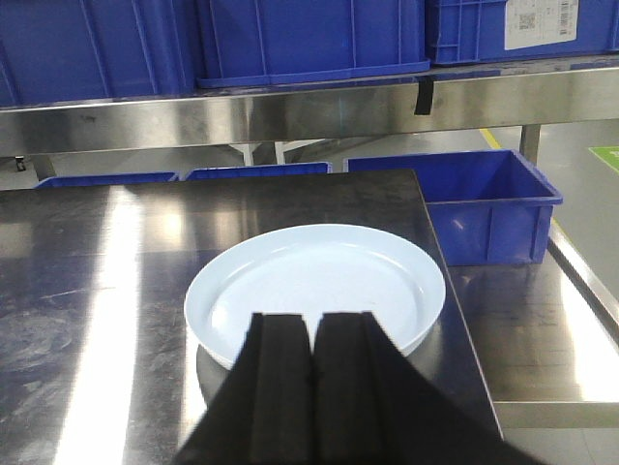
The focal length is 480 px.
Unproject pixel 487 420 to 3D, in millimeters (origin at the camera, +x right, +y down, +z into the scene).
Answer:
(95, 110, 259)

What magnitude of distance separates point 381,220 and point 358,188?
8.5 cm

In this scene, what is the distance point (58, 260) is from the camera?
452 millimetres

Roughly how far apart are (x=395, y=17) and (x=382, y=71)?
0.075 meters

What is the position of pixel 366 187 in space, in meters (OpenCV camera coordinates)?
(0.065, -0.032, 0.553)

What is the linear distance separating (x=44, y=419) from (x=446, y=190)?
1184 mm

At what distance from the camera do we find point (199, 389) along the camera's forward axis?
0.958 feet

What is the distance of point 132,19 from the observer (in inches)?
24.28

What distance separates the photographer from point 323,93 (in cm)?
56.4

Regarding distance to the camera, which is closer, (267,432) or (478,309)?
(267,432)

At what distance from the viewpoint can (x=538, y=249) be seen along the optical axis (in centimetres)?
114.8

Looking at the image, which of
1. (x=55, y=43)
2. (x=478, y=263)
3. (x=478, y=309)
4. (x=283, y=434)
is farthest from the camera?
(x=478, y=263)

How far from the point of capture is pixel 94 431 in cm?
26.9

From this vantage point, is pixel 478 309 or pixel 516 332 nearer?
pixel 516 332

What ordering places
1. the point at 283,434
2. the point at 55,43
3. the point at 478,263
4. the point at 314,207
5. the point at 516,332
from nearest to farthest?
the point at 283,434, the point at 314,207, the point at 55,43, the point at 516,332, the point at 478,263

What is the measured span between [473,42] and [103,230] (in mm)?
575

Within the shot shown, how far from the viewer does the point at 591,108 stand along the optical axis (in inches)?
21.75

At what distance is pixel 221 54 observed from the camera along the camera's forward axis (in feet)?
2.396

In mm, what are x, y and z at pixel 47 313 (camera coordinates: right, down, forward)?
(-203, 76, 374)

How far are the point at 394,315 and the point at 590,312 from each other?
826 mm

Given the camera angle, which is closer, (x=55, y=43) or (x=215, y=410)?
(x=215, y=410)

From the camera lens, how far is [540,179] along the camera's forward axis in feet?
3.749

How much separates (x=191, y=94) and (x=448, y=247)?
76.8 centimetres
